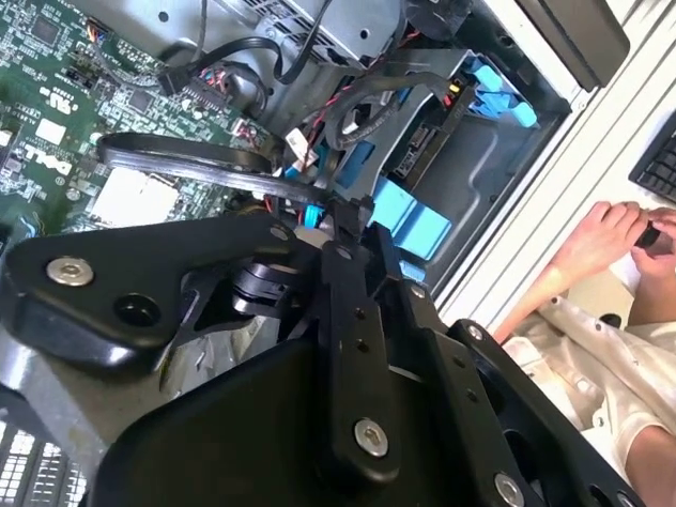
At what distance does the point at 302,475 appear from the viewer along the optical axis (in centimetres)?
6.1

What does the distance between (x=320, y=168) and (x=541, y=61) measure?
12.1 cm

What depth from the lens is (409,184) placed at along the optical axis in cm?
22.3

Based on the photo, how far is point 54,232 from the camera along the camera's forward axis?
11.39 inches

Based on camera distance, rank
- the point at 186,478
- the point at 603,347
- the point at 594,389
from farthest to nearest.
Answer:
the point at 603,347 > the point at 594,389 > the point at 186,478

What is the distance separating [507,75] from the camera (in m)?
0.217

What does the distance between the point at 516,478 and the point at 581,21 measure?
213 millimetres

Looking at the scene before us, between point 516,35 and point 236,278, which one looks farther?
point 516,35

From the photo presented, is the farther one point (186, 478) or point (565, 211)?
point (565, 211)

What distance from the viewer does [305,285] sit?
0.110m

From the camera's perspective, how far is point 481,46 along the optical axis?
21.4 centimetres

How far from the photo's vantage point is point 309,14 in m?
0.219

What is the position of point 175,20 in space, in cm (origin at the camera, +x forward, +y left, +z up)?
(27.6, 10.7, 15.3)

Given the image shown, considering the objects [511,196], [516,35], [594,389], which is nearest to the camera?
[516,35]

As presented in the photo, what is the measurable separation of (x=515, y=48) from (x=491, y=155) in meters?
0.071

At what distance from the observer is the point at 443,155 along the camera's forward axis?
0.294 m

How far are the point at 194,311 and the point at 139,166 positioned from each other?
0.253 ft

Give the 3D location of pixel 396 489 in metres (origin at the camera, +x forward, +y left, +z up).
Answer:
(0.065, -0.009, -0.036)

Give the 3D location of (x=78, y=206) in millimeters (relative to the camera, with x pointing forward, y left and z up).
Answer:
(288, 178, 32)

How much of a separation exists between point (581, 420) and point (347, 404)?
2.288ft

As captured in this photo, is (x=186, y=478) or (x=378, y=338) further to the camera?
(x=378, y=338)

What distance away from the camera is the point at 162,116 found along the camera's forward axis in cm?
28.4

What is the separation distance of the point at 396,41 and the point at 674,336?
803 millimetres
